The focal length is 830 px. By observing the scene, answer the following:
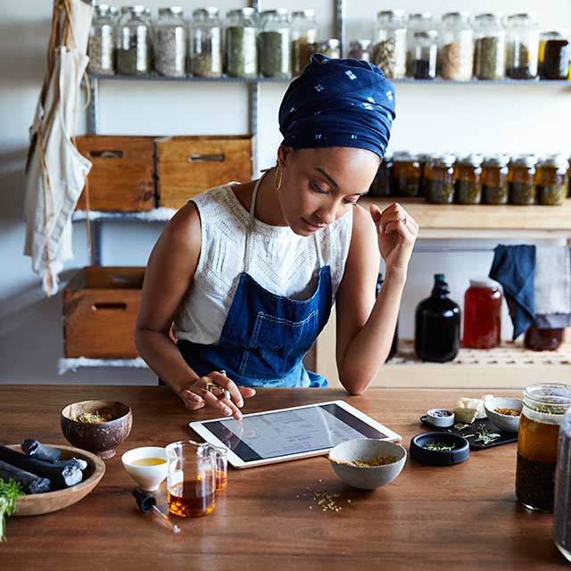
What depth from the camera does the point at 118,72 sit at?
330 cm

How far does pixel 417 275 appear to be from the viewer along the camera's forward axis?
12.1 feet

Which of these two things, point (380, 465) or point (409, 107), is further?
point (409, 107)

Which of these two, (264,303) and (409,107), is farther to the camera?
(409,107)

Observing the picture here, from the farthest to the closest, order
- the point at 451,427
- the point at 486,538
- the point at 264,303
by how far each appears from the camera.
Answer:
1. the point at 264,303
2. the point at 451,427
3. the point at 486,538

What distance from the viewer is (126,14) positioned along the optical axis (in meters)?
3.27

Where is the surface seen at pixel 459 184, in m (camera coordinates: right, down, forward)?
(0.67, -0.39, 3.20)

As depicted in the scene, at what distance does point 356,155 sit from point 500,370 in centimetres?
182

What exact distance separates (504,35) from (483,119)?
40 cm

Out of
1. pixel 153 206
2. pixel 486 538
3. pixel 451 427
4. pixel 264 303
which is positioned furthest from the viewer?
pixel 153 206

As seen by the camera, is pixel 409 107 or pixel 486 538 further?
pixel 409 107

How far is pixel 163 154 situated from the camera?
3.12 m

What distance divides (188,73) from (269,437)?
2223 millimetres

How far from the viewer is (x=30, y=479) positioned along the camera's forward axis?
1205mm

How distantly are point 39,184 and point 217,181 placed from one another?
2.13 ft

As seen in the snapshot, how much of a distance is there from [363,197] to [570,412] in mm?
2218

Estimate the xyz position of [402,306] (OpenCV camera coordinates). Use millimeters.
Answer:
(519, 93, 3680)

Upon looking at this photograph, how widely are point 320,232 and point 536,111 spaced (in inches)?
79.6

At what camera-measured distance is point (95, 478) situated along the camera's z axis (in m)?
1.23

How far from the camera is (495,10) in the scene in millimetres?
3529

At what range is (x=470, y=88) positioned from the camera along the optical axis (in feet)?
11.8

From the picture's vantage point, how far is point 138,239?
3.67 m

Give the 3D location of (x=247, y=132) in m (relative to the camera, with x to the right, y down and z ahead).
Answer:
(-0.16, -0.66, 3.58)
